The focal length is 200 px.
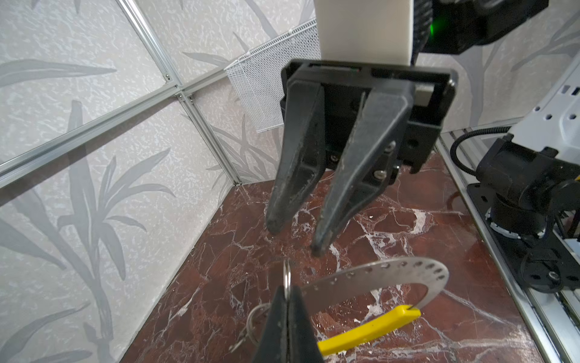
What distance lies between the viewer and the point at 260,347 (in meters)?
0.062

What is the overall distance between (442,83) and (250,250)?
515 mm

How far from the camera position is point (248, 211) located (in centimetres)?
66.7

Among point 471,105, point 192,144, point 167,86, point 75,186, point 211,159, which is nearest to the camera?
point 75,186

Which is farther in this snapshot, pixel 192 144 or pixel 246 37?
pixel 192 144

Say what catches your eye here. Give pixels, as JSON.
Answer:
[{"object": "small steel split ring", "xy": [287, 272]}, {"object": "thin grey holed keyring hoop", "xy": [376, 276]}]

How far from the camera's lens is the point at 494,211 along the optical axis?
332 millimetres

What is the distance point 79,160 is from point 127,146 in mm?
106

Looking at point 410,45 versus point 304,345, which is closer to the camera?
point 304,345

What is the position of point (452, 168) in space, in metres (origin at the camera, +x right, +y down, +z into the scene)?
(0.388, -0.028, 0.483)

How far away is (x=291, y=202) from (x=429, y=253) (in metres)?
0.372

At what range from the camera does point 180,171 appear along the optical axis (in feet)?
2.232

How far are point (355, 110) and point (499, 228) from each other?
1.283ft

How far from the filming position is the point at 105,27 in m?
0.532

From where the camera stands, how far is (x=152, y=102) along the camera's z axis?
590mm

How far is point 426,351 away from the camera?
10.87 inches

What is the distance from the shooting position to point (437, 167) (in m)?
0.504

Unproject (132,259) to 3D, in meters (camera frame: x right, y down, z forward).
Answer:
(-0.405, 0.189, 0.523)
